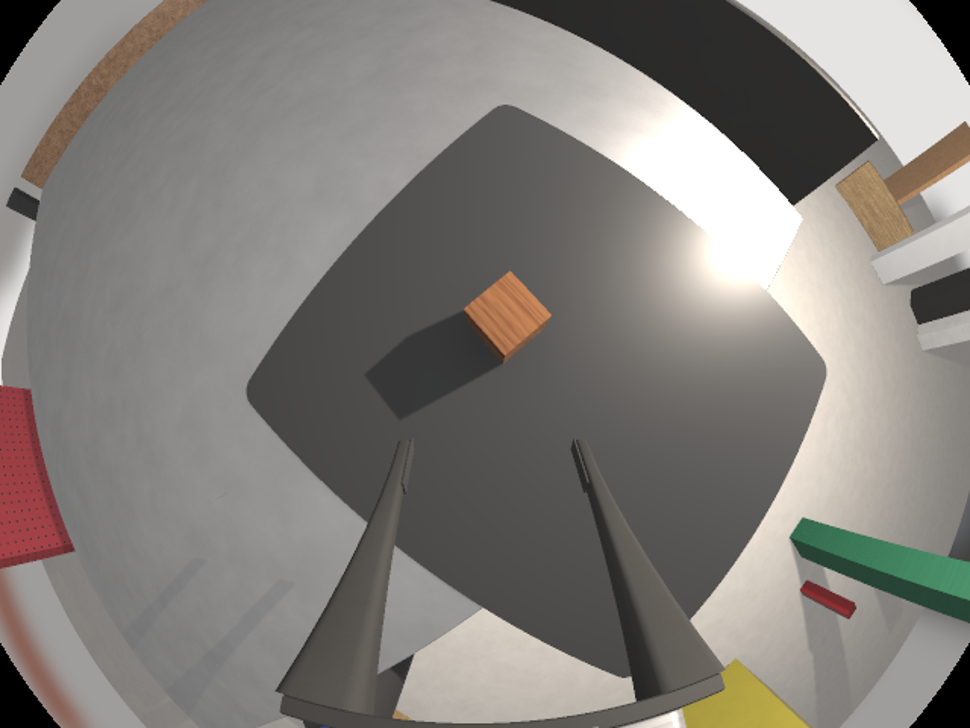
Fingertips to the cube: how far?
A. 0.18 meters
B. 0.10 meters
B. 0.10 meters
how much do we shift the wrist sideways to center the fingers on the surface at x=285, y=326
A. left: 0.17 meters
B. right: 0.17 meters
A. left: 0.17 meters
Which gripper-frame move puts the fingers right at the surface at x=661, y=298?
A. left: 0.15 meters, then down: 0.02 meters, then forward: 0.14 meters
B. right: 0.15 meters, then down: 0.02 meters, then forward: 0.14 meters
C. right: 0.15 meters, then up: 0.02 meters, then forward: 0.14 meters
D. left: 0.15 meters, then up: 0.02 meters, then forward: 0.14 meters
C. right: 0.15 meters, then up: 0.02 meters, then forward: 0.14 meters
Does the surface at x=150, y=345 lie left or right of the jaws?
A. left
B. right
A. left
remaining end effector advance to the surface at x=285, y=326?
A. 0.06 meters
B. 0.14 meters
C. 0.09 meters
B. 0.14 meters
Is the surface at x=150, y=345 beyond where the jaws end up after a 0.067 meters advance along their pointing direction?
A. Yes
B. No
A. Yes
